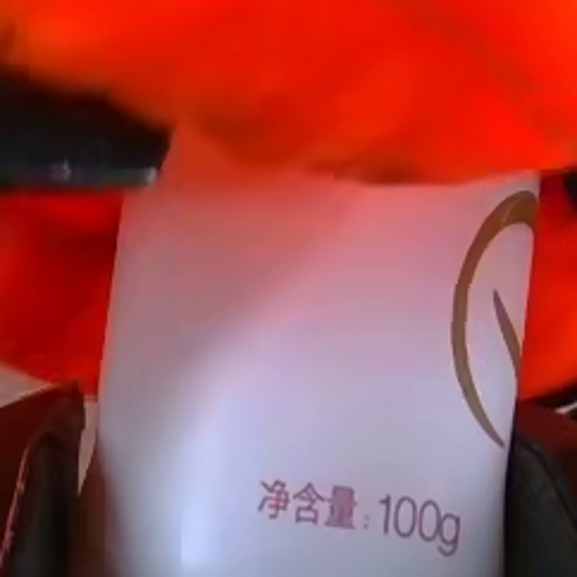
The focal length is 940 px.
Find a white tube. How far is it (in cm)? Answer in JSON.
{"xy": [306, 554], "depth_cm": 7.2}
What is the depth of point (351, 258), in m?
0.077
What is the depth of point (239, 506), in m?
0.074
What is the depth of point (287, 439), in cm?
7.4
